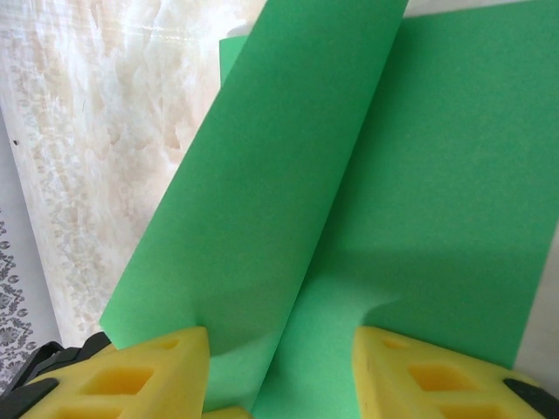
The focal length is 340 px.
The side of the gripper that the green paper located at (x=220, y=261) is on is the left.
In the wrist camera image, pointing straight at the green paper located at (x=220, y=261) requires the gripper to move up.
